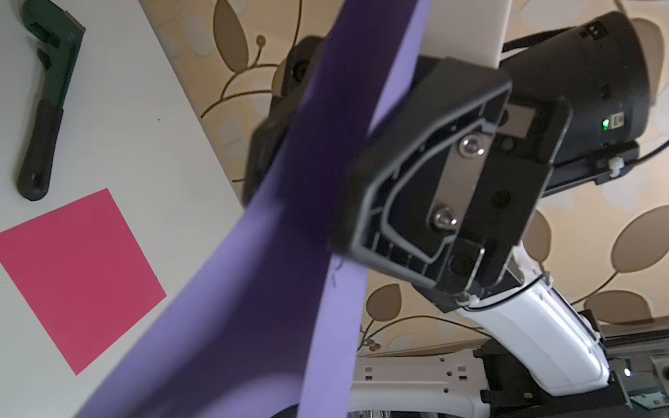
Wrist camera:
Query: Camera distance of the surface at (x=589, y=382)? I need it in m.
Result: Around 0.352 m.
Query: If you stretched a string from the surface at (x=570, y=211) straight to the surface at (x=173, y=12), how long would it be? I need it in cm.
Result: Around 72.8 cm.
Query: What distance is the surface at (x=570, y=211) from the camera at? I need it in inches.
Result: Around 25.5 in.
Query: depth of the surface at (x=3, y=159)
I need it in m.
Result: Around 0.333 m.
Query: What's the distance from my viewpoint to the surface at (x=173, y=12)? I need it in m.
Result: Around 0.669 m.
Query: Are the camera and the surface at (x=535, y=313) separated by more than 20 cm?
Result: Yes.
